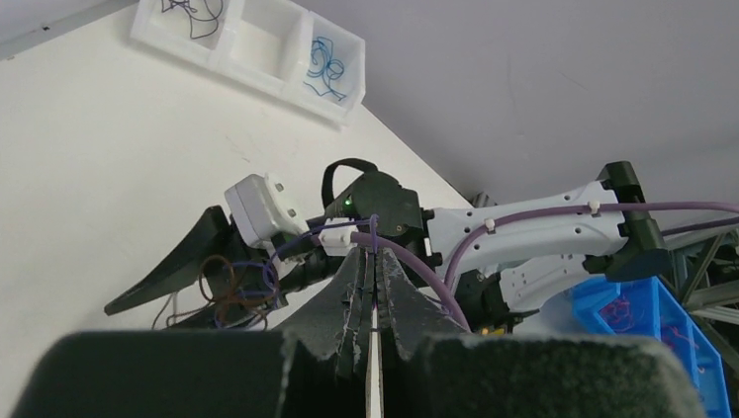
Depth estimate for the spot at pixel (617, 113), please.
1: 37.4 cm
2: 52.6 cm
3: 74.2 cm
3
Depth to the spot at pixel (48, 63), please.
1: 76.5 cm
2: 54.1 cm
2
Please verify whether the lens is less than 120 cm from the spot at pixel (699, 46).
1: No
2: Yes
2
